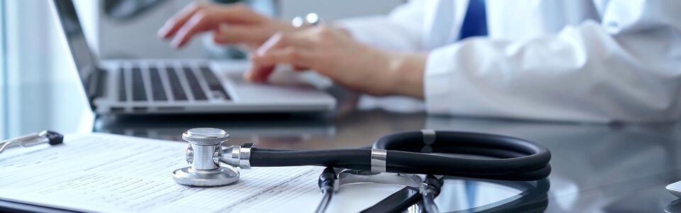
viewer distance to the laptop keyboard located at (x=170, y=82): 51.0 inches
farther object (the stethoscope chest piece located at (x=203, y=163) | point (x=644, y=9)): point (x=644, y=9)
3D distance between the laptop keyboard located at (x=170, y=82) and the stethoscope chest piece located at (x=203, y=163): 19.3 inches
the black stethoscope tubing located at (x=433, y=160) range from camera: 32.1 inches
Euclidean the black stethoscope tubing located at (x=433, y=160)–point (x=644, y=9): 16.2 inches
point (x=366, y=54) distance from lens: 49.6 inches
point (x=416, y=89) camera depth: 48.8 inches
